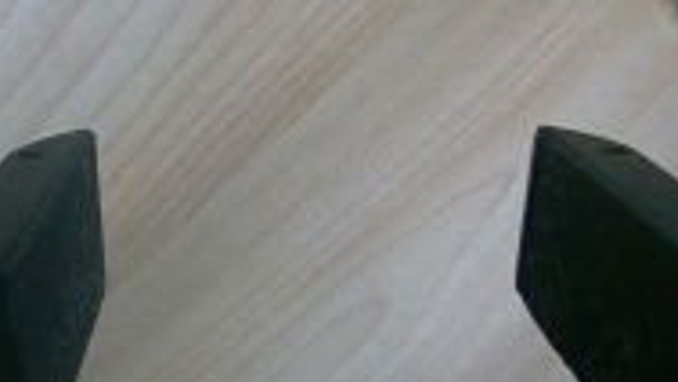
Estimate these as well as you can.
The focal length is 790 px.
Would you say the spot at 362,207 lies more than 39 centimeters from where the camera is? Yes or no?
no
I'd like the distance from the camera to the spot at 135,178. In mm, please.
approximately 186 millimeters
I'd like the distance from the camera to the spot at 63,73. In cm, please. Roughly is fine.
approximately 19 centimeters
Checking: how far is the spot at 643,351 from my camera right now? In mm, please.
approximately 87 millimeters
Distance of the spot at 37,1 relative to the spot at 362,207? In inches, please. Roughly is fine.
approximately 4 inches
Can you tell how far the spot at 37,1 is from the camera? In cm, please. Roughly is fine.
approximately 19 centimeters
